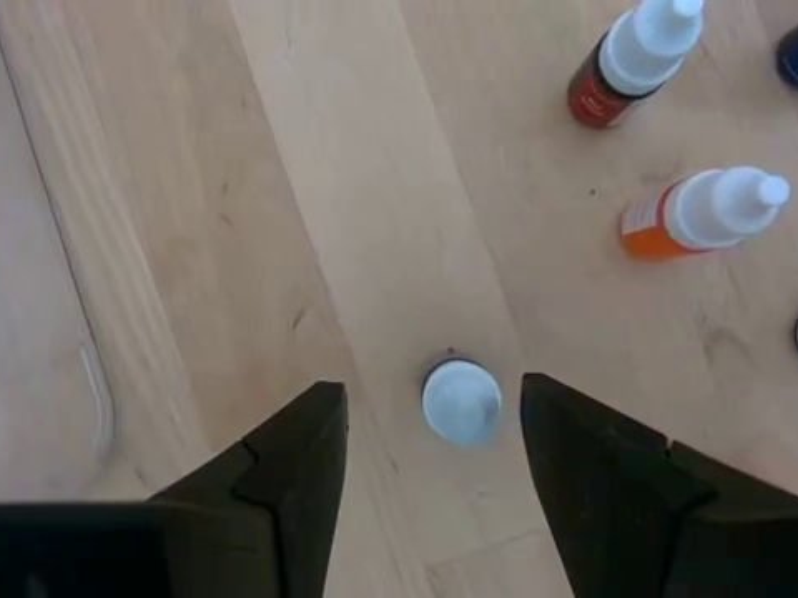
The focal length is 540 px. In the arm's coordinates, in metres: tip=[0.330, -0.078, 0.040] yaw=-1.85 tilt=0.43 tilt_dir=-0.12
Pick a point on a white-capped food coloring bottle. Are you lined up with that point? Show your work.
White-capped food coloring bottle: at (463, 399)
Spot straight below the gripper: (434, 390)
Error right in the image: about 0.007 m
Error up in the image: about -0.001 m
Image right, in the arm's axes = (cos(yaw), sin(yaw)) = (cos(-1.85), sin(-1.85)) = (-0.276, -0.961)
Image up, in the arm's axes = (-sin(yaw), cos(yaw)) = (0.961, -0.276)
Move = error right * image right + error up * image up = 0.007 * (-0.276, -0.961) + (-0.001) * (0.961, -0.276) = (-0.003, -0.006) m
New position = tip + move = (0.330, -0.078) + (-0.003, -0.006) = (0.327, -0.084) m
Distance to move = sqrt((-0.003)^2 + (-0.006)^2) = 0.007 m
Lined up (within 0.02 m)? 0.007 < 0.02, so yes
